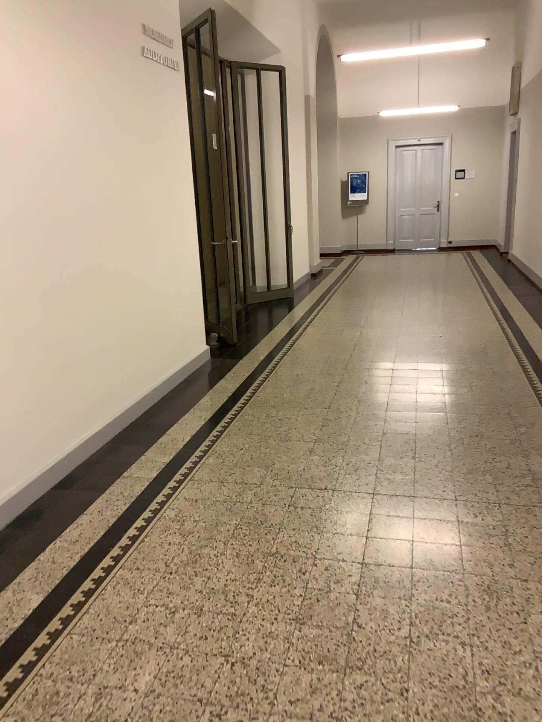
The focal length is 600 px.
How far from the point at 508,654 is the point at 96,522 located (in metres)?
1.90

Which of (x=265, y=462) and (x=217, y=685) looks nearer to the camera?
(x=217, y=685)

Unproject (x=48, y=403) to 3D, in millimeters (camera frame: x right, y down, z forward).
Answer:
(-1214, 275, 3297)

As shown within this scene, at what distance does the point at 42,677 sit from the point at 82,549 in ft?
2.42

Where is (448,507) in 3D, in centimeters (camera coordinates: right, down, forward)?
(86, 75, 290)

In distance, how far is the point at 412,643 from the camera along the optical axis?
206cm

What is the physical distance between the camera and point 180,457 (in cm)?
364

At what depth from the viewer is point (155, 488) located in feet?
10.7

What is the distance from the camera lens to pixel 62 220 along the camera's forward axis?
339cm

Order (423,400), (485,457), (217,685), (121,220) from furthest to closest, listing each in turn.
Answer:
1. (423,400)
2. (121,220)
3. (485,457)
4. (217,685)

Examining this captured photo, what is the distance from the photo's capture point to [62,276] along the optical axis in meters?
3.40

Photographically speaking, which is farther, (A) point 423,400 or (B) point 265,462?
(A) point 423,400

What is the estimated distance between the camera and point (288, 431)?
13.0 ft

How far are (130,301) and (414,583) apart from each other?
8.96ft

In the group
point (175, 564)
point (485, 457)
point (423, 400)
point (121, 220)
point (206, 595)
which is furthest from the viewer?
point (423, 400)

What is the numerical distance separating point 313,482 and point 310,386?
1641 mm

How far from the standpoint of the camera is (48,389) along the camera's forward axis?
329 cm

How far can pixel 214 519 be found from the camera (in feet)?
9.51

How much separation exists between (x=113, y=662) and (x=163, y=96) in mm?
4136

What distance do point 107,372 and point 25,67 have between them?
71.6 inches

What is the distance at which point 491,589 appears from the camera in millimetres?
2305

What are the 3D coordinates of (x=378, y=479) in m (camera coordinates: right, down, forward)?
(0.58, 0.68, 3.23)

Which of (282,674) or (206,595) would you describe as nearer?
(282,674)
